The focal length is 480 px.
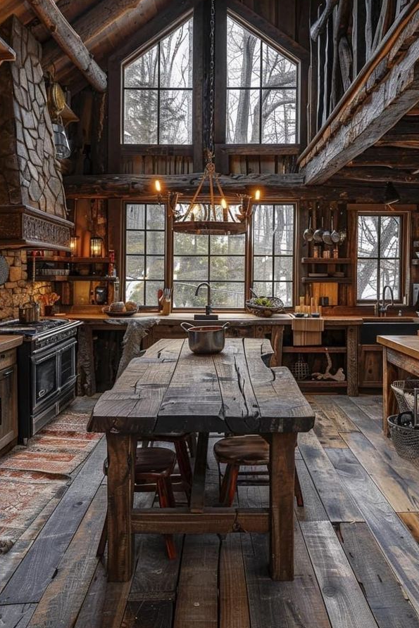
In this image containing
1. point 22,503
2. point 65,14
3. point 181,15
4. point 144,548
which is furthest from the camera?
point 181,15

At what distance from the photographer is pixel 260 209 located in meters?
6.65

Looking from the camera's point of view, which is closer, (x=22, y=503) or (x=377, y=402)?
(x=22, y=503)

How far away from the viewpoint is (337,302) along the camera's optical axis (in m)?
6.64

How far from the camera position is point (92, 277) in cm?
646

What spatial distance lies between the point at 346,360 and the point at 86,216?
4001 millimetres

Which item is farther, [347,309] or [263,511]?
[347,309]

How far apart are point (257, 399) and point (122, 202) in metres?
4.72

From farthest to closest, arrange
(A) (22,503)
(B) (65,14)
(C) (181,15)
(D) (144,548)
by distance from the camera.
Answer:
1. (C) (181,15)
2. (B) (65,14)
3. (A) (22,503)
4. (D) (144,548)

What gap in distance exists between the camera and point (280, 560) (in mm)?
2401

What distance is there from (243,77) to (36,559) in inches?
245

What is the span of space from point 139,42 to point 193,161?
1.79 meters

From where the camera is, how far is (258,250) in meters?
6.68

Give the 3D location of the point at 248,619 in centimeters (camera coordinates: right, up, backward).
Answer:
(17, -130, -214)

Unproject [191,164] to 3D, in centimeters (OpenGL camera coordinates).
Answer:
(-24, 209, -661)

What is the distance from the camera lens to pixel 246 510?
2.47 meters

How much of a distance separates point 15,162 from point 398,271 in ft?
16.7

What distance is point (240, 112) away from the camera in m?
6.61

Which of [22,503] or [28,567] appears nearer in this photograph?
[28,567]

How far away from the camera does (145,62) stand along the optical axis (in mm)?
6592

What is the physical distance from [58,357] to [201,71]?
433 cm

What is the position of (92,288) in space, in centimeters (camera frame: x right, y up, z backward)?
(-159, 35, -659)

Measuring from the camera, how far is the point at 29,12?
473 cm
